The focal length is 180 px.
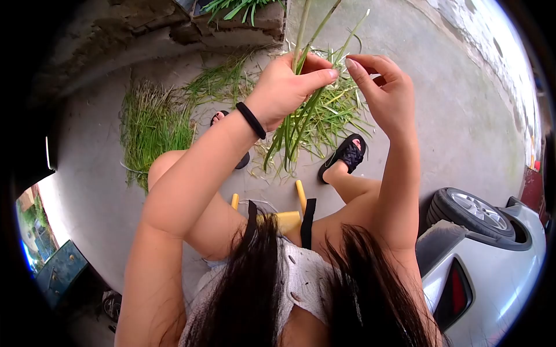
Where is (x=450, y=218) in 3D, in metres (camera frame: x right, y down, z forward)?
(0.695, 0.191, 0.485)

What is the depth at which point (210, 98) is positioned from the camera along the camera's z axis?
65.9 cm

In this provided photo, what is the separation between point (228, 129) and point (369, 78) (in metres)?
0.170

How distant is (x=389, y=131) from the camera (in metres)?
0.181

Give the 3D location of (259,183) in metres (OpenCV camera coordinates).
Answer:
(-0.117, 0.045, 0.768)

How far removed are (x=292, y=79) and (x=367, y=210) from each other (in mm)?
273

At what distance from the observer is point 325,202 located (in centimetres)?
80.3

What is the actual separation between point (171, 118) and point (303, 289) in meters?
0.834

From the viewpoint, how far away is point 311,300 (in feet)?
0.620

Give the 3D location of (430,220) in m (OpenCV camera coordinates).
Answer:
(0.748, 0.247, 0.666)

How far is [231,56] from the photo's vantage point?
1.948ft

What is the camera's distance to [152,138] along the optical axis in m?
0.653

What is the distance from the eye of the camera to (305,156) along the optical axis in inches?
29.31

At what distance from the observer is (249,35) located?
0.491 meters

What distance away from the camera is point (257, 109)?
0.556 feet
